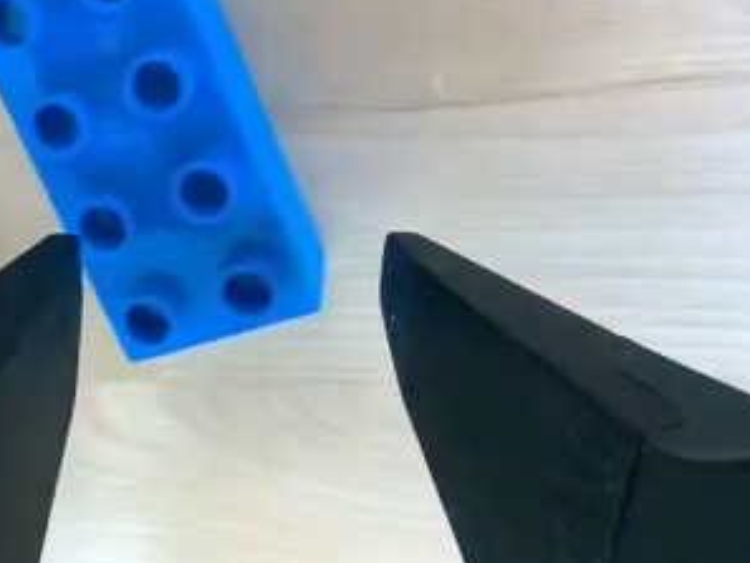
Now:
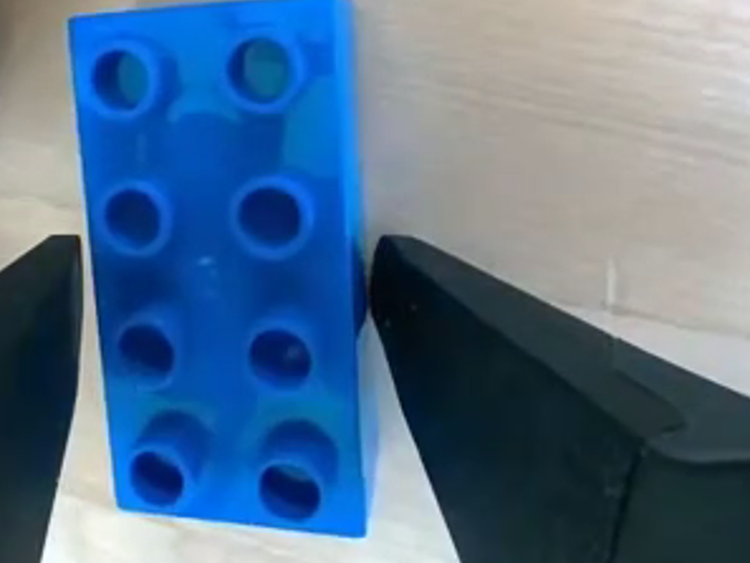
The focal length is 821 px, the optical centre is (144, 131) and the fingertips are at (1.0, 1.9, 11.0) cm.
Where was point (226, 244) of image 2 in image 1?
[131, 120]
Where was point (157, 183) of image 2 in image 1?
[64, 93]
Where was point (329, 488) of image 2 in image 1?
[278, 281]
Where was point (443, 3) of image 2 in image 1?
out of view
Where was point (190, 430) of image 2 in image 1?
[162, 280]
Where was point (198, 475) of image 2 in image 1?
[179, 312]
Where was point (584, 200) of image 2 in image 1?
[400, 22]
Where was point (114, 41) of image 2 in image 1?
out of view
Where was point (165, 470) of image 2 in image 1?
[153, 318]
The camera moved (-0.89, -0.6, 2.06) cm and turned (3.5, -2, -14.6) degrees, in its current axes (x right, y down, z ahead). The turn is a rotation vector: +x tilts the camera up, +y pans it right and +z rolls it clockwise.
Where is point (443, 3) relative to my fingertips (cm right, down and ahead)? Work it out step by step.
Match in image 1: out of view, so can't triangulate
Estimated depth ≈ 9.7 cm
Right of the camera = (x − centre x) × depth / focal length = (443 − 144) × 9.7 / 821 = 3.5 cm
Down from the camera = (y − centre y) × depth / focal length = (3 − 131) × 9.7 / 821 = -1.5 cm
Offset = (right, down, depth) − fingertips = (3.5, -1.5, 9.7) − (1.0, 1.9, 11.0) = (2.5, -3.4, -1.3) cm
Between the fingers? no
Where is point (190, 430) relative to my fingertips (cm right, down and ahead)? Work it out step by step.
Match in image 1: (162, 280)
Lens distortion: small
Without the rotation = (162, 280) rotated by (-3.5, 2, 14.6) degrees = (146, 335)
Parallax in y = 335 − 430 = -95 px
Pixels from centre = 335 − 131 = 204 px
Depth = (focal length × move down − pixels from centre × move ahead) / parallax = (821 × (-0.6) − 204 × 2.06) / (-95) = (-492.6 − 420.24) / (-95) = -912.84 / (-95) = 9.6 cm
Right of the camera = (x − centre x) × depth / focal length = (190 − 144) × 9.6 / 821 = 0.5 cm
Down from the camera = (y − centre y) × depth / focal length = (430 − 131) × 9.6 / 821 = 3.5 cm
Offset = (right, down, depth) − fingertips = (0.5, 3.5, 9.6) − (1.0, 1.9, 11.0) = (-0.5, 1.6, -1.4) cm
Between the fingers? maybe
